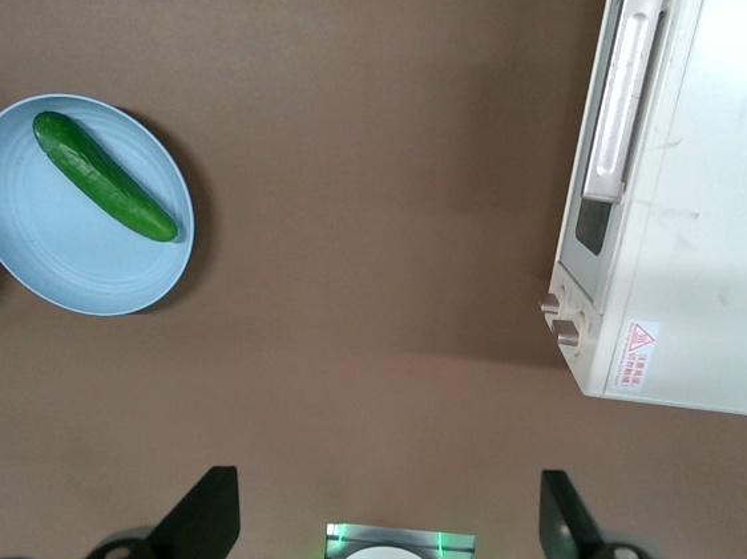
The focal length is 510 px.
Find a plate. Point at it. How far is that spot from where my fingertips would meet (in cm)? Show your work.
Where the fingertips would meet: pixel (399, 470), depth ≈ 15.5 cm
Plate: pixel (79, 260), depth ≈ 55.4 cm
Ahead = object depth - fingertip depth = 55.4 - 15.5 = 39.9 cm
Right of the fingertips ≈ -37.5 cm
Down from the fingertips ≈ -9.0 cm
Straight-line distance = √(ahead² + right² + down²) = √(39.9² + (-37.5)² + (-9.0)²) = 55.5 cm
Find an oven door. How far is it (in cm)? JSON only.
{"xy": [601, 174], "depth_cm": 34.3}
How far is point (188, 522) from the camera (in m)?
0.108
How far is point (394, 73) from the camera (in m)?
0.498
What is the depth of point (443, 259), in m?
0.556
